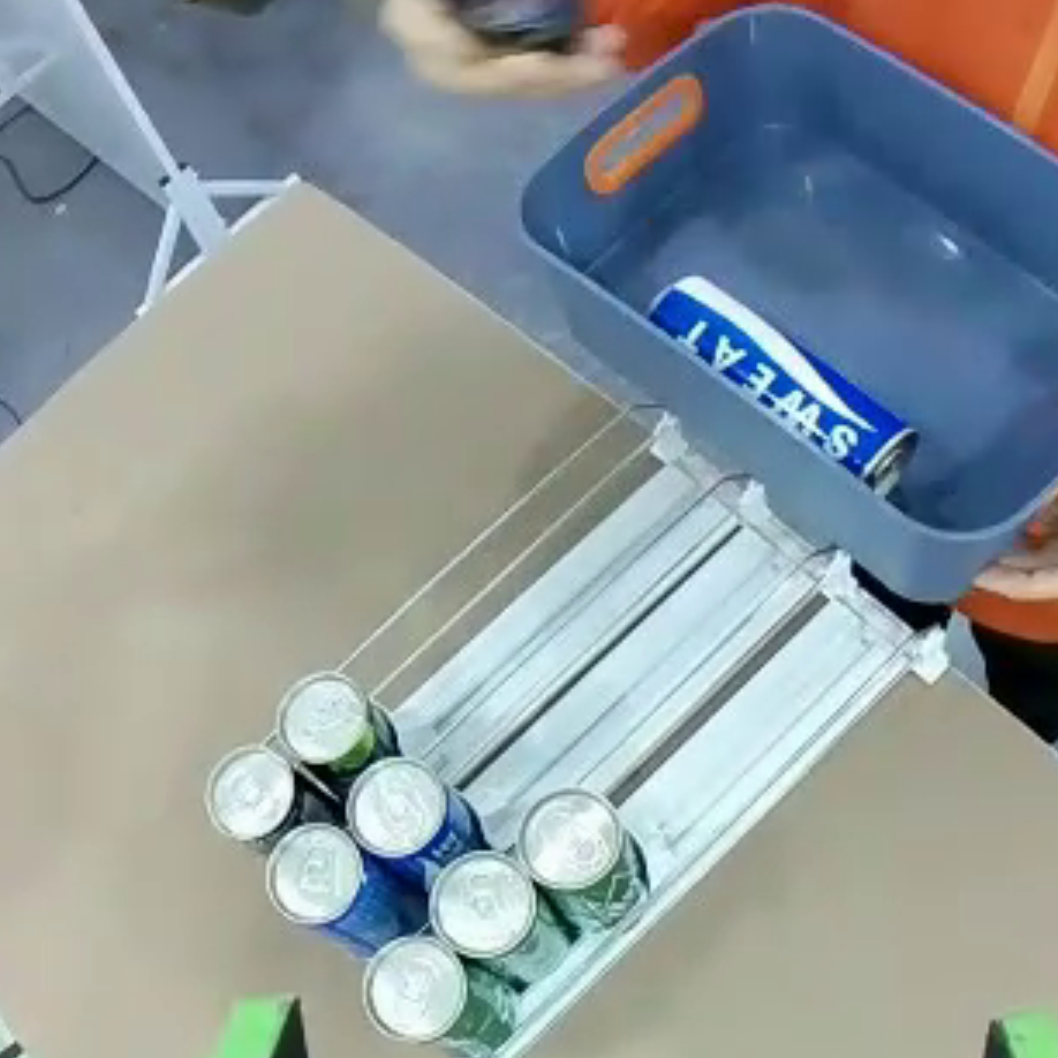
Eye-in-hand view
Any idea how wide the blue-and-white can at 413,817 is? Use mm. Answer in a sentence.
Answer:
In reality, the blue-and-white can at 413,817 is 62 millimeters wide.
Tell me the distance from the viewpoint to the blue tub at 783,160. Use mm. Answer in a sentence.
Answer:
The camera sees the blue tub at 783,160 at a depth of 625 millimeters.
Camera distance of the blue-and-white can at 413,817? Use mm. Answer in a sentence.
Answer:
The blue-and-white can at 413,817 has a depth from the camera of 609 millimeters.
